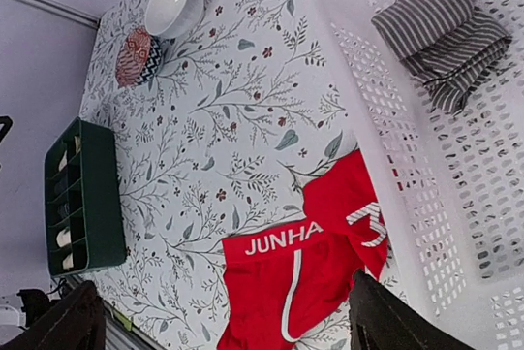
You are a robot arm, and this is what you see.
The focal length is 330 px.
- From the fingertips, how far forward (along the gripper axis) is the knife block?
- I don't see the knife block anywhere in the frame.
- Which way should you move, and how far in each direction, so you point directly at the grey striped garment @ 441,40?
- 20.1 cm right, then 5.5 cm up.
